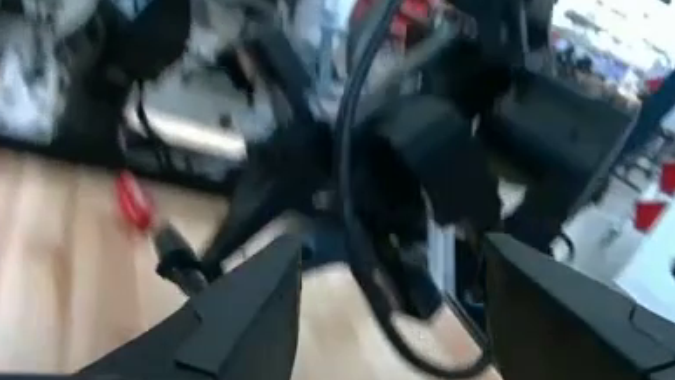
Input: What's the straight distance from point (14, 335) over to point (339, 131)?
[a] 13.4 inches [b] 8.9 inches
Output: [b] 8.9 inches
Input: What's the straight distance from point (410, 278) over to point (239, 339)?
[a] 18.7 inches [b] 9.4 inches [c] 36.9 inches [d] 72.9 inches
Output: [b] 9.4 inches
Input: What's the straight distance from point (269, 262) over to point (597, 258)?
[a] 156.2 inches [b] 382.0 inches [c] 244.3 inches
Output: [a] 156.2 inches
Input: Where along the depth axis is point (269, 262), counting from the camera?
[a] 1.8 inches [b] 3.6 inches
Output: [b] 3.6 inches
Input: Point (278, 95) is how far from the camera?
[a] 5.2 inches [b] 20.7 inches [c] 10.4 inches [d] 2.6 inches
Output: [c] 10.4 inches
